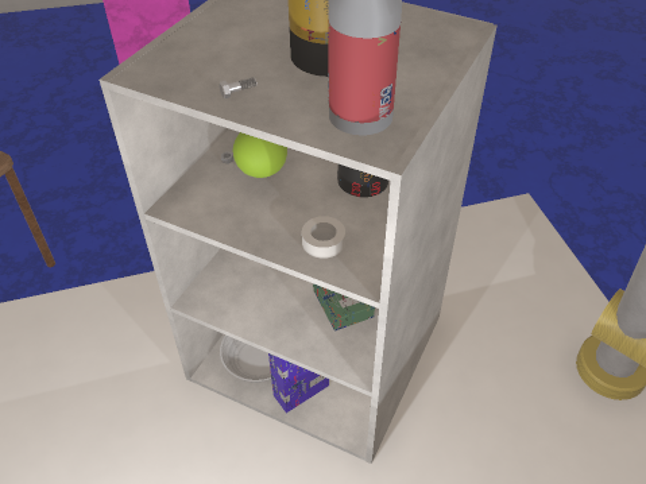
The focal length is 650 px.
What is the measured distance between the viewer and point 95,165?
8.686 feet

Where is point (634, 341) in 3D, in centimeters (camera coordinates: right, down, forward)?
(49.4, 15.8, 101.6)

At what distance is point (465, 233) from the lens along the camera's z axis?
1387 millimetres

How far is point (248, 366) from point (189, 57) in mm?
590

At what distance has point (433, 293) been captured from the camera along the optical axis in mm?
1056

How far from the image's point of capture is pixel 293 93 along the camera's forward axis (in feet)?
2.278

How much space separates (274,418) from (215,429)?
98 mm

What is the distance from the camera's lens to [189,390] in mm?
1137

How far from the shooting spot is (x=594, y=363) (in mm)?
1122

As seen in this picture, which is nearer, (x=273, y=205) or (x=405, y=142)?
(x=405, y=142)

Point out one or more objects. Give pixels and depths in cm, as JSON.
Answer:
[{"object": "bottle", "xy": [363, 41], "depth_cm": 56.9}]

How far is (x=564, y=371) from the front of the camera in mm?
1152

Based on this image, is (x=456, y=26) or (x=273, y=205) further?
(x=273, y=205)

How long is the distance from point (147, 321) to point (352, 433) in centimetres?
44.3

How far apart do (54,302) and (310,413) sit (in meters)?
0.548

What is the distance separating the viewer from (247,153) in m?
0.854

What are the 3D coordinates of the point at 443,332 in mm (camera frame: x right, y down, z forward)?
(224, 168, 1213)
